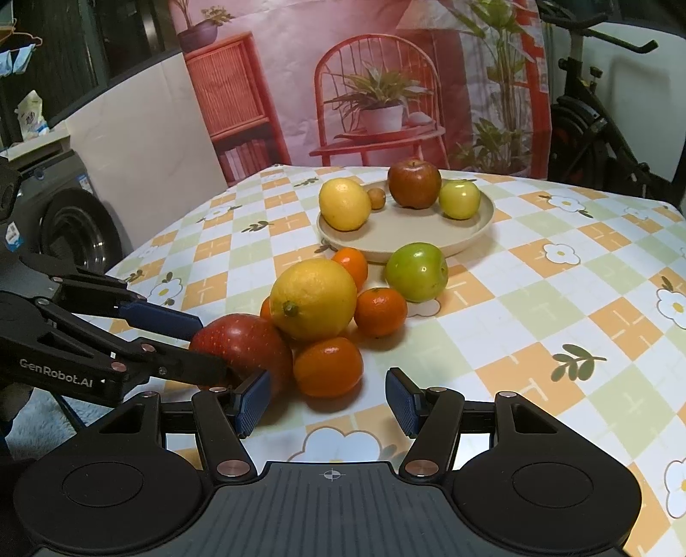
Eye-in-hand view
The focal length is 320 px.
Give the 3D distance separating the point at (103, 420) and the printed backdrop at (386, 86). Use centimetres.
103.8cm
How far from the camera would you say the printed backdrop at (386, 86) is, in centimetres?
80.9cm
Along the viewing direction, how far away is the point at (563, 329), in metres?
0.186m
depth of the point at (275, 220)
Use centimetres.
44.1cm
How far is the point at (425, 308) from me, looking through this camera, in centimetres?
24.0cm
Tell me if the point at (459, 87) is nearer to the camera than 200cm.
yes
